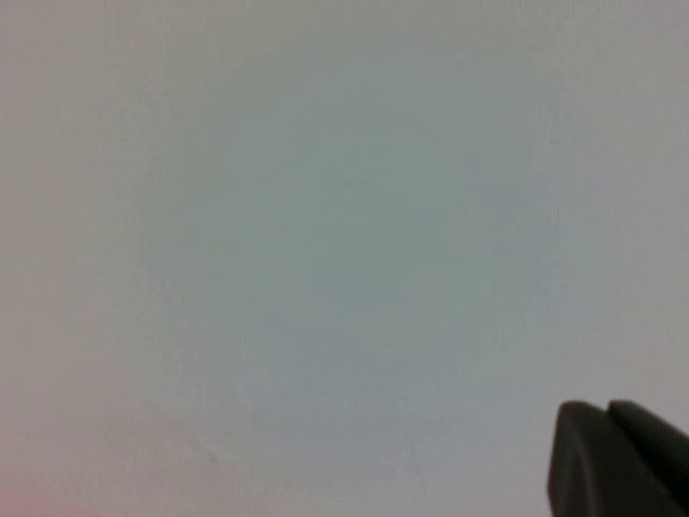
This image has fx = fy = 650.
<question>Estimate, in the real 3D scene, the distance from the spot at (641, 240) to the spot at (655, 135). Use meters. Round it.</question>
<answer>0.09 meters or so.</answer>
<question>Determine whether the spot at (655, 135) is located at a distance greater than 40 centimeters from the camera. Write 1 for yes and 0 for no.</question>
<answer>1</answer>
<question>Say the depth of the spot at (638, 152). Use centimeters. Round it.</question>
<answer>55 centimeters or so.</answer>
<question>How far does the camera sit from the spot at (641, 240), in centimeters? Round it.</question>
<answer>Estimated at 56 centimeters.</answer>
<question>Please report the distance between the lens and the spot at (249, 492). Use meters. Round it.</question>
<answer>It's roughly 0.66 meters from the lens.</answer>
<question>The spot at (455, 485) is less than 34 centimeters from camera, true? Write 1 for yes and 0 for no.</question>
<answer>0</answer>
